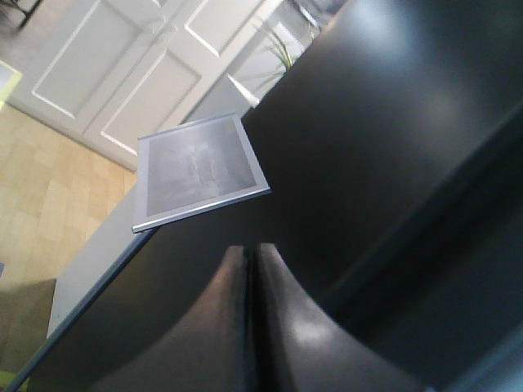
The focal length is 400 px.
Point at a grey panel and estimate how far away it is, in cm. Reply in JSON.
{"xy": [196, 171], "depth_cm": 68.0}
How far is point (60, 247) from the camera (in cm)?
205.5
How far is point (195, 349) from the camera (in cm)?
6.8
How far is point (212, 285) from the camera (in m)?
0.094
